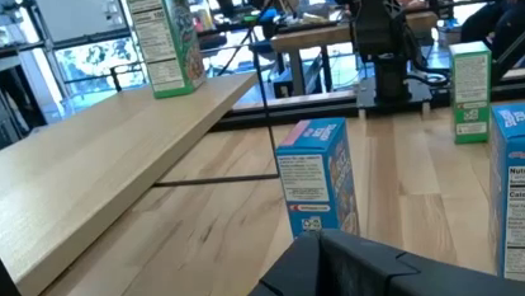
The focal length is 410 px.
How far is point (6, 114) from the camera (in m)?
3.49
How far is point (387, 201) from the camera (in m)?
0.46
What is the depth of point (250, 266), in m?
0.40
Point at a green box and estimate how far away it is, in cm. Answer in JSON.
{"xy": [160, 18], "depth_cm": 41.9}
